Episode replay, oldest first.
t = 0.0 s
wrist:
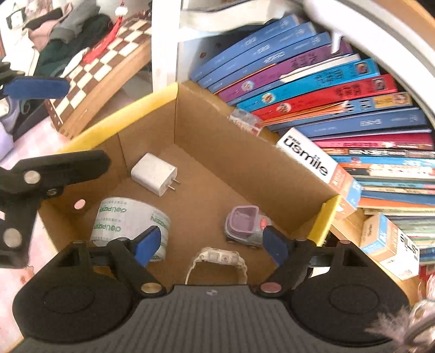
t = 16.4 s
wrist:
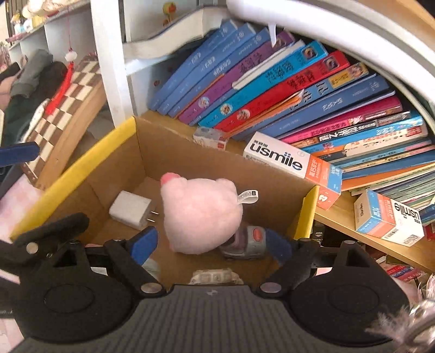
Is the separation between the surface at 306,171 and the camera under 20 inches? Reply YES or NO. YES
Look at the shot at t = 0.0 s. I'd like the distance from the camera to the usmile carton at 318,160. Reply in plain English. Depth: 9.8 inches.
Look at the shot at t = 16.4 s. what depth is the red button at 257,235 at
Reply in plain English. I'd say 8.9 inches.
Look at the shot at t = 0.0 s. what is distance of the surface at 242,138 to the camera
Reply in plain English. Maybe 8.6 inches.
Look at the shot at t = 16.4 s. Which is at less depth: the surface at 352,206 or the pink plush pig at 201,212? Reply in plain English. The pink plush pig at 201,212 is in front.
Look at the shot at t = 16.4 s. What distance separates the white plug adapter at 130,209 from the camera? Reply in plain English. Estimated at 10.0 inches.
